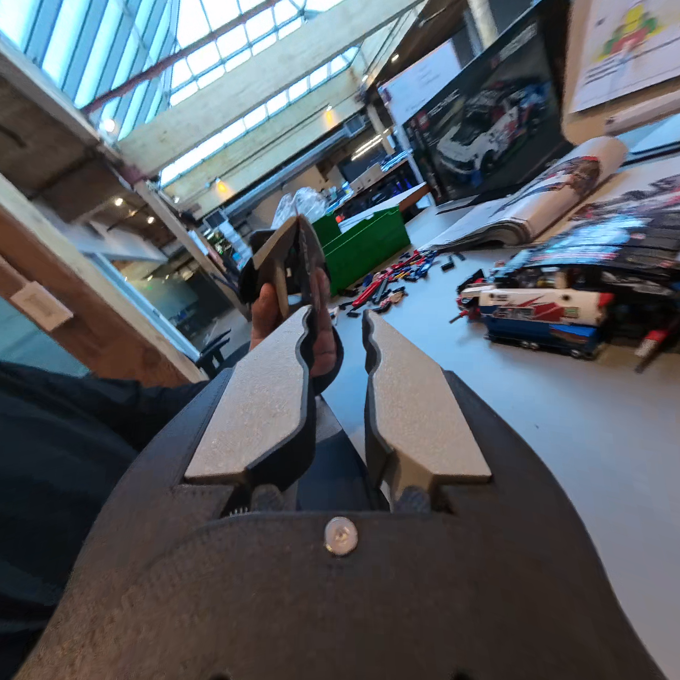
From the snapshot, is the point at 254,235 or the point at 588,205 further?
the point at 588,205

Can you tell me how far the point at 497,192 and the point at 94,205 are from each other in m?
5.74

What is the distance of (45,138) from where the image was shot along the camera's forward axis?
342.6cm

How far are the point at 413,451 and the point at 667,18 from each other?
2.056 ft

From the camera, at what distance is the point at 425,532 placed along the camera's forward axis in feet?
0.17

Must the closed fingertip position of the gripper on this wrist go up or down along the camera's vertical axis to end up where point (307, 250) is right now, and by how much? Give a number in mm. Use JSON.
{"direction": "up", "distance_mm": 53}

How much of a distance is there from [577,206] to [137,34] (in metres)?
6.71

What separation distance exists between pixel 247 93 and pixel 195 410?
627.2 centimetres

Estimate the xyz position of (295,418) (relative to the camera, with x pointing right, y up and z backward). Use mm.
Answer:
(-12, -21, -77)

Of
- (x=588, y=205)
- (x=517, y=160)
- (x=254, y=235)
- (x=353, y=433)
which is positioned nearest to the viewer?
(x=353, y=433)

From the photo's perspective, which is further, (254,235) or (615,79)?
(615,79)

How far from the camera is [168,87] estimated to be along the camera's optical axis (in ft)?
16.08

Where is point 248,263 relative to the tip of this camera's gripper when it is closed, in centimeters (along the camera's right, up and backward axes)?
(-7.7, 5.1, -8.9)

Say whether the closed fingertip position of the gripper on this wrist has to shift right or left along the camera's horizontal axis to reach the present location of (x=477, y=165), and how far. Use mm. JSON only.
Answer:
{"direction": "right", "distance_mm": 350}

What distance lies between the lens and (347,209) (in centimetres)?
463.6

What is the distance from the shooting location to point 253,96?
15.356ft

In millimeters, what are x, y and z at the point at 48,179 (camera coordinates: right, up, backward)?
(-4052, 2236, -3964)

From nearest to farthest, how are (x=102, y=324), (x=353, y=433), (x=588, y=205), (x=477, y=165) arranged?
(x=353, y=433)
(x=588, y=205)
(x=477, y=165)
(x=102, y=324)

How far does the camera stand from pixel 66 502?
0.22 metres

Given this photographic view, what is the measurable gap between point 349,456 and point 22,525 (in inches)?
9.76

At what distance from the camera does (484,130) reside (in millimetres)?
648

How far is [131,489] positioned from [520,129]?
805 millimetres

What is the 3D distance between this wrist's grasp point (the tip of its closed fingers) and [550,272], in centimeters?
19.9

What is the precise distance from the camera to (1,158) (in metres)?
3.29

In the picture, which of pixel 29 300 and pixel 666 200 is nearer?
pixel 666 200

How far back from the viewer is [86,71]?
391.5 centimetres

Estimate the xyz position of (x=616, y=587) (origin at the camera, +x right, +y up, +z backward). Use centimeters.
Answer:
(12.4, -11.1, -12.8)
